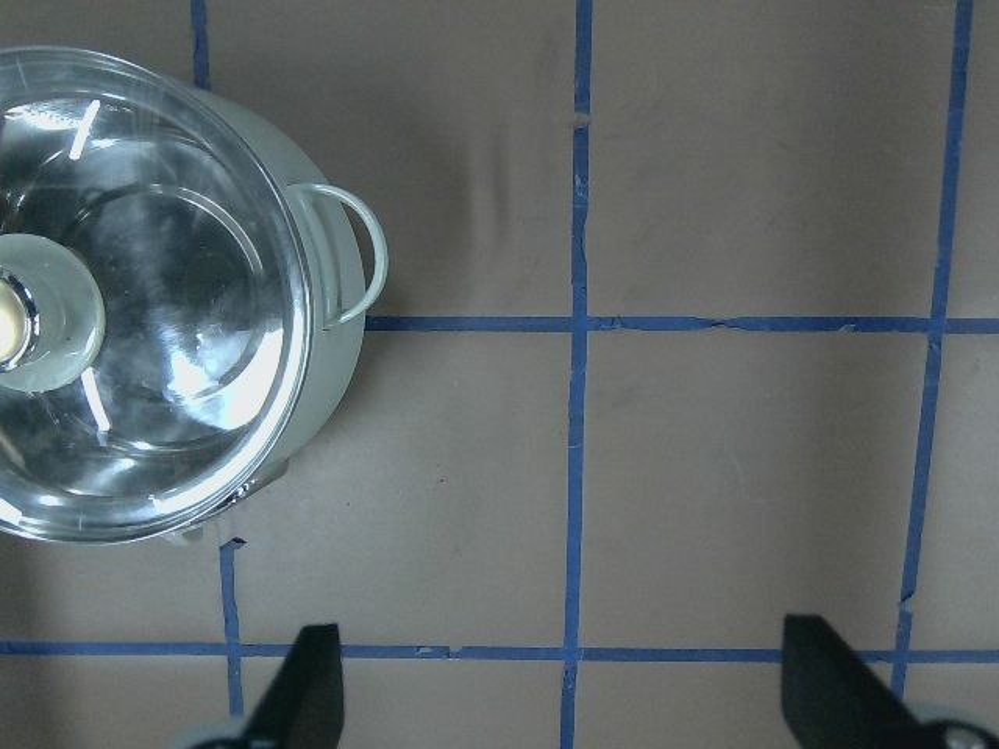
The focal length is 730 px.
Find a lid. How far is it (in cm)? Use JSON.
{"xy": [156, 298], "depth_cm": 44.9}
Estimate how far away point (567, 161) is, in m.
0.468
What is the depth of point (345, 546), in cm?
51.3
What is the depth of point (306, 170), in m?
0.416
